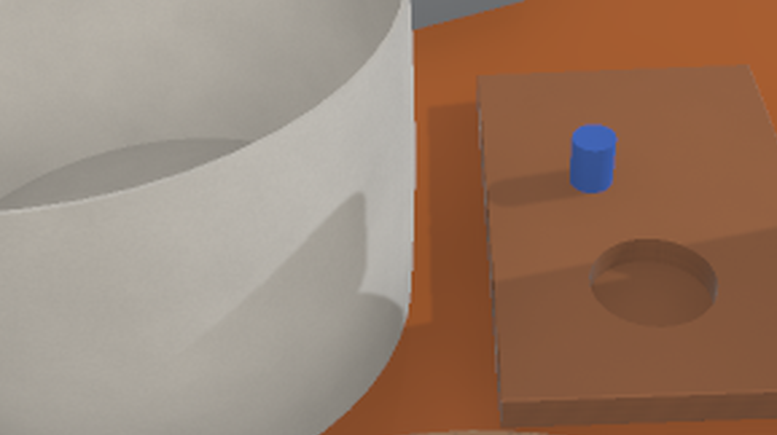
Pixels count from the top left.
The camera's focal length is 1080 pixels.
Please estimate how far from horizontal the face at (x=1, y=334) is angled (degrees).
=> 88°
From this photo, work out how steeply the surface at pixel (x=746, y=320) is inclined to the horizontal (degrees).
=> 0°
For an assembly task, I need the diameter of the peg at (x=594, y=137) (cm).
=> 1.2 centimeters
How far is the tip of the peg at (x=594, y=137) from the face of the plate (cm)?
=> 1.4 centimeters
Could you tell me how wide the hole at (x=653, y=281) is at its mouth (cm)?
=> 3.2 centimeters
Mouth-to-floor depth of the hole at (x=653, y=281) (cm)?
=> 0.8 centimeters
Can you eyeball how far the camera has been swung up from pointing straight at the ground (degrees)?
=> 50°
